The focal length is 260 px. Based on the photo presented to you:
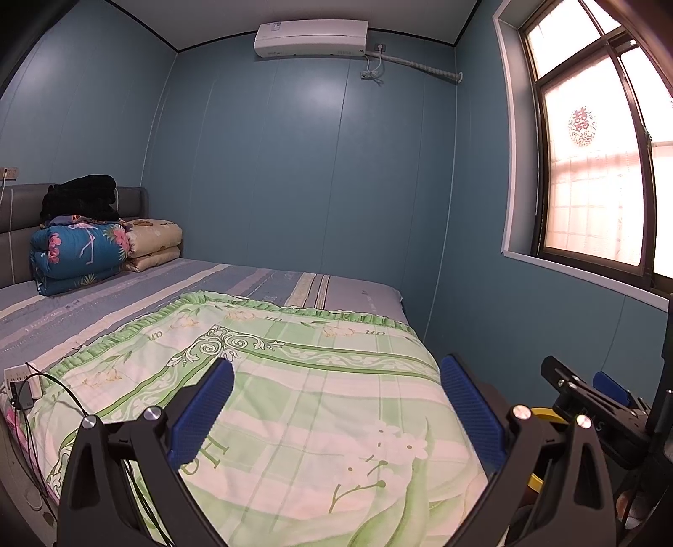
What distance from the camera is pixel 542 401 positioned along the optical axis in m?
0.543

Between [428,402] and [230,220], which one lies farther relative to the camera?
[230,220]

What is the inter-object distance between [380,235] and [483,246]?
0.779 metres

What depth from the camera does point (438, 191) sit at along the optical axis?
5.450ft

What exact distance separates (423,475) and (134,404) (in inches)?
21.62

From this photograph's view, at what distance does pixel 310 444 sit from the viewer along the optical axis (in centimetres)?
38.9

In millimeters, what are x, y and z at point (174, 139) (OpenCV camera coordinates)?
(-1478, -1344, 1726)

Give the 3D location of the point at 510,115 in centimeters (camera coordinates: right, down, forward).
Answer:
(80.8, -80.2, 80.2)

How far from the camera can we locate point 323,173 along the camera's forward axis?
1718mm

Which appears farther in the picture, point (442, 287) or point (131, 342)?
point (442, 287)

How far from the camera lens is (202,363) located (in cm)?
56.9

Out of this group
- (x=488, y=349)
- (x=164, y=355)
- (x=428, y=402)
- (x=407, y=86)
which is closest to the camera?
(x=428, y=402)

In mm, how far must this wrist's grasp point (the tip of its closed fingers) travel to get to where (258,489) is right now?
312

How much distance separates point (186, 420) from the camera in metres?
0.071

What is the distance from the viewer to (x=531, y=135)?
80.0 centimetres

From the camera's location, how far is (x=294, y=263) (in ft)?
6.189

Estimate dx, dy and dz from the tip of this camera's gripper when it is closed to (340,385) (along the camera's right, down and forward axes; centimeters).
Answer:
(0.8, 19.2, 43.8)

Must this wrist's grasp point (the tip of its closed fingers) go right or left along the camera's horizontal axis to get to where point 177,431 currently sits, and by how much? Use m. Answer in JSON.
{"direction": "left", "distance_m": 0.052}

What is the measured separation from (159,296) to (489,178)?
1.766 metres

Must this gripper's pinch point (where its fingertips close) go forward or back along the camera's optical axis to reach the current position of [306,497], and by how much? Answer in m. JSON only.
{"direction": "forward", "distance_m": 0.143}

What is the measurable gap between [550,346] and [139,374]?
1127mm

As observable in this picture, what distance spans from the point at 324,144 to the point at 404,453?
6.098 ft

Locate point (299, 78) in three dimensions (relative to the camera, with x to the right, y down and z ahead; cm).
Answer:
(-29.5, -165.2, 154.7)

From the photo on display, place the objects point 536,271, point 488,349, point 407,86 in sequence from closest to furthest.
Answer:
point 536,271
point 488,349
point 407,86

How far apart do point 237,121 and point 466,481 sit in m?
2.369

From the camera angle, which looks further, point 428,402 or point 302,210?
point 302,210

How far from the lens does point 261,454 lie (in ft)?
1.132
